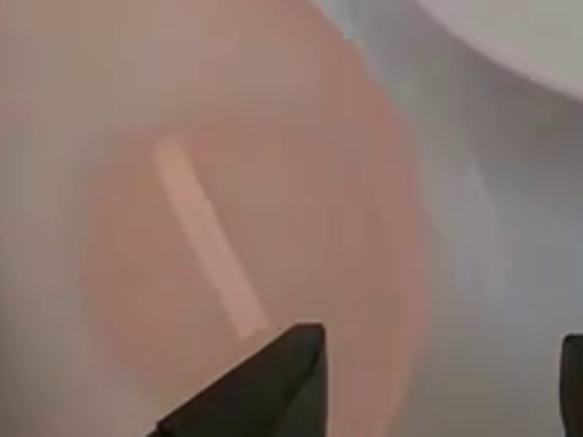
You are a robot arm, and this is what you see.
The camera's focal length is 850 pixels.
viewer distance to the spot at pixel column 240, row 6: 27 cm.
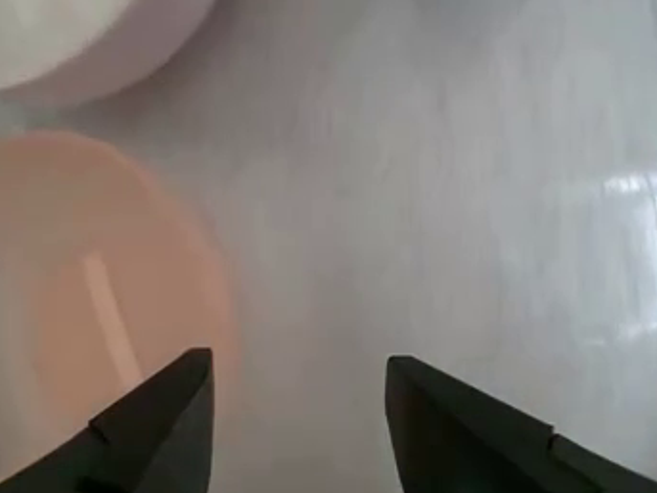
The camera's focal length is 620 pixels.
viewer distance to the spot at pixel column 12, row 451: 30 cm.
